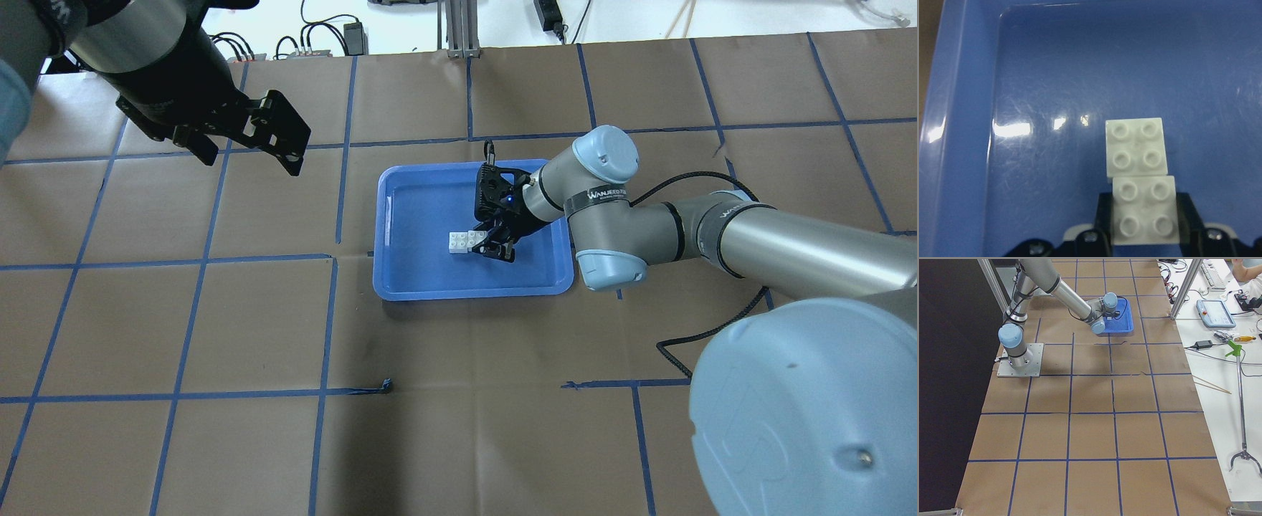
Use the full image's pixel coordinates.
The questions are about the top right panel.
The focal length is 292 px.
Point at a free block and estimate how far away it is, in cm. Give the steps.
Position in the image: (1136, 147)
Edge pixels: (1106, 149), (1165, 145)
Apparent size = √((1165 - 1106)² + (149 - 145)²) = 59 px
Real size ≈ 3.2 cm
Depth = focal length · real size / apparent size = 292 · 3.2 / 59 = 15.8 cm
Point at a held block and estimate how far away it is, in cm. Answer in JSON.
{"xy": [1143, 210], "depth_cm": 14.4}
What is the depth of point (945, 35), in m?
0.17
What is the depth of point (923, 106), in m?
0.19
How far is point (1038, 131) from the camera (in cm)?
18.1
